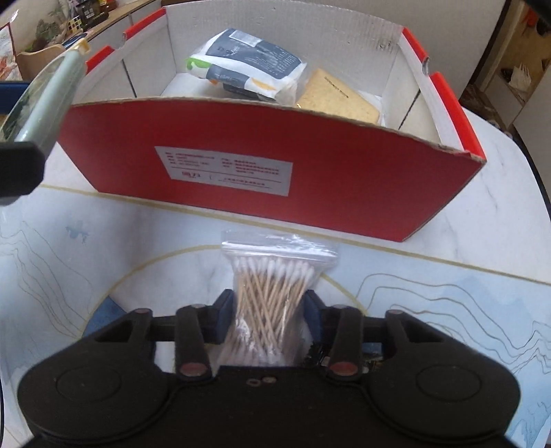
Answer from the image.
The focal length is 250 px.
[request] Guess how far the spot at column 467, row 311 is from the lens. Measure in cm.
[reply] Approximately 16.5 cm
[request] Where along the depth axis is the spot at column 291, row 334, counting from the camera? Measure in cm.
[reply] Approximately 13.6 cm
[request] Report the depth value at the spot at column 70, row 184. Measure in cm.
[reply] Approximately 20.9 cm
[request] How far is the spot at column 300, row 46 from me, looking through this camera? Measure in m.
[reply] Approximately 0.232 m
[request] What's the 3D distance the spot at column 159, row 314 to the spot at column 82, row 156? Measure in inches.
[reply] Approximately 5.2 in
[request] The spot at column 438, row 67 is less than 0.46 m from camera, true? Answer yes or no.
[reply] No
